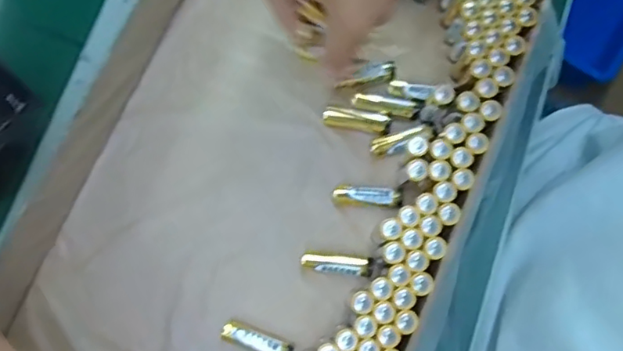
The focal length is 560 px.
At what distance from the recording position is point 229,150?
0.396 m

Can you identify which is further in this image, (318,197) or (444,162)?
(318,197)

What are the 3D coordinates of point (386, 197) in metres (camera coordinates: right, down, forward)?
(0.052, 0.016, 0.390)

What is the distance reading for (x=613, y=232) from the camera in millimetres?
328

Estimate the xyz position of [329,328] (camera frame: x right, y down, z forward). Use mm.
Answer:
(12, 104, 380)

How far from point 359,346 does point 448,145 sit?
0.138 meters

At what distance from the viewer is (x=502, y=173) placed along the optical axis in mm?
377

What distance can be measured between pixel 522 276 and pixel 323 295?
0.456 ft

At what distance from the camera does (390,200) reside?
0.390 meters

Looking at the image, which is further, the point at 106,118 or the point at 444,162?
the point at 106,118

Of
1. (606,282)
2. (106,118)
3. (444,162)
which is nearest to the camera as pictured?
(606,282)

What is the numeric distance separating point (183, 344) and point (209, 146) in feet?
0.445

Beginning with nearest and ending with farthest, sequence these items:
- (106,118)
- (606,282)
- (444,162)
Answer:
(606,282) < (444,162) < (106,118)

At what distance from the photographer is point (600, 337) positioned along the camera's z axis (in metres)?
0.283

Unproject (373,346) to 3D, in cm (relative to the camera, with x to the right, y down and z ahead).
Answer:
(3.8, 10.3, 33.8)

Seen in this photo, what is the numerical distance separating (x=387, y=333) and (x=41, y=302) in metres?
0.234

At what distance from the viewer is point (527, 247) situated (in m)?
0.395

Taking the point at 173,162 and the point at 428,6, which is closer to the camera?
the point at 173,162

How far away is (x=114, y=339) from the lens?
37.6 centimetres

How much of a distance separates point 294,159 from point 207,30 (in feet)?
0.387

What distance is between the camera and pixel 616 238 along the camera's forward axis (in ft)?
1.061

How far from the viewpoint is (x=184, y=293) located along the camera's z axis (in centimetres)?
38.4

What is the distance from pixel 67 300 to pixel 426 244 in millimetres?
242
